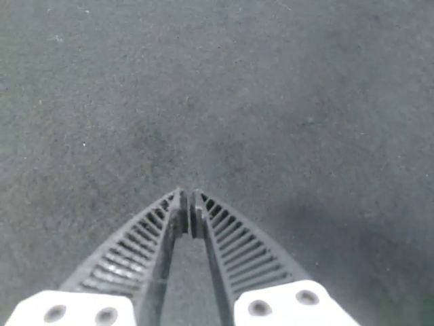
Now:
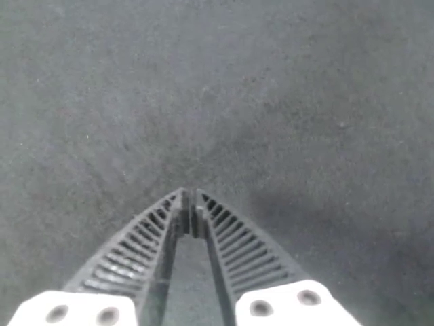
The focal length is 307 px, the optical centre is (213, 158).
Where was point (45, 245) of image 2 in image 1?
[45, 247]
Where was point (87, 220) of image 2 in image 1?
[83, 221]
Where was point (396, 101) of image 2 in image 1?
[353, 97]
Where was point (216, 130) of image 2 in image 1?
[198, 133]
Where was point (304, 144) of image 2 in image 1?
[275, 140]
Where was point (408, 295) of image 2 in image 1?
[380, 271]
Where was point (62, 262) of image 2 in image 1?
[60, 262]
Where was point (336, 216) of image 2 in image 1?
[307, 202]
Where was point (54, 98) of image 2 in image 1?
[55, 116]
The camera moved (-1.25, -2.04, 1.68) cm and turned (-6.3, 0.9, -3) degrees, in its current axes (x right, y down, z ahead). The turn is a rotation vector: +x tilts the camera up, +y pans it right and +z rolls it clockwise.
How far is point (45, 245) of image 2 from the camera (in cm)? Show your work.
Same point in image 1: (45, 247)
Lens distortion: small
Corrected for the turn = (45, 247) rotated by (6.3, -0.9, 3) degrees = (39, 203)
Disparity in y = 203 - 245 = -42 px
Pixels from centre = 203 - 158 = 45 px
Depth = (focal length · move down - pixels from centre · move ahead) / disparity = (307 · (-2.04) - 45 · 1.68) / (-42) = (-626.28 - 75.6) / (-42) = -701.88 / (-42) = 16.7 cm
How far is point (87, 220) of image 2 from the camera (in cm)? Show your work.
Same point in image 1: (83, 221)
Lens distortion: small
Corrected for the turn = (83, 221) rotated by (6.3, -0.9, 3) degrees = (77, 180)
Disparity in y = 180 - 220 = -40 px
Pixels from centre = 180 - 158 = 22 px
Depth = (focal length · move down - pixels from centre · move ahead) / disparity = (307 · (-2.04) - 22 · 1.68) / (-40) = (-626.28 - 36.96) / (-40) = -663.24 / (-40) = 16.6 cm
